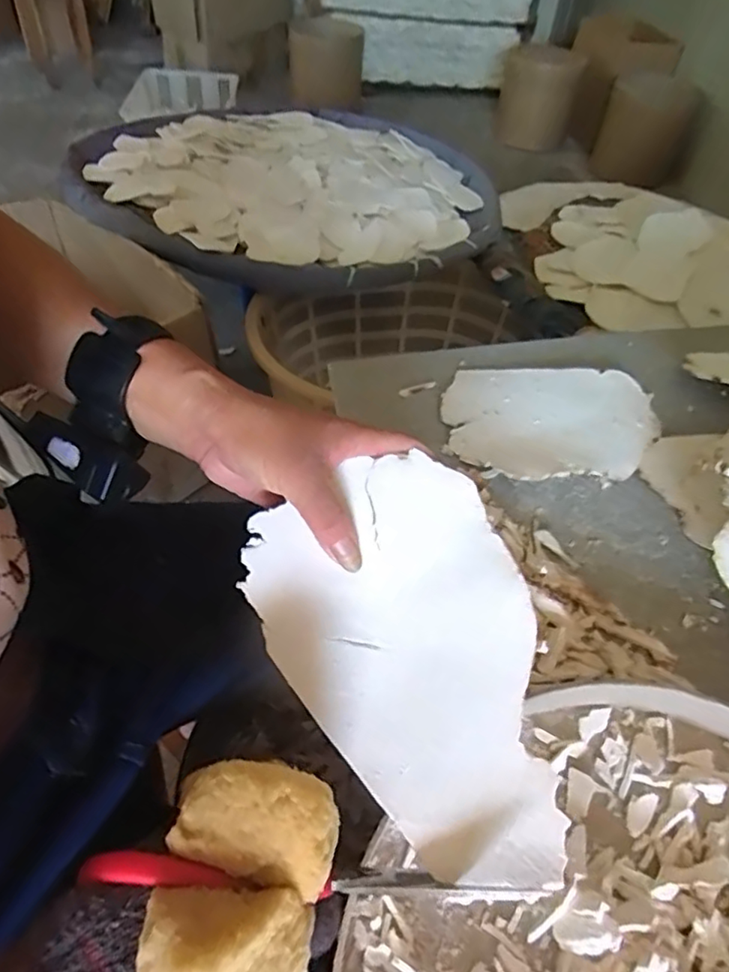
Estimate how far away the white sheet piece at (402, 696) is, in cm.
30.2
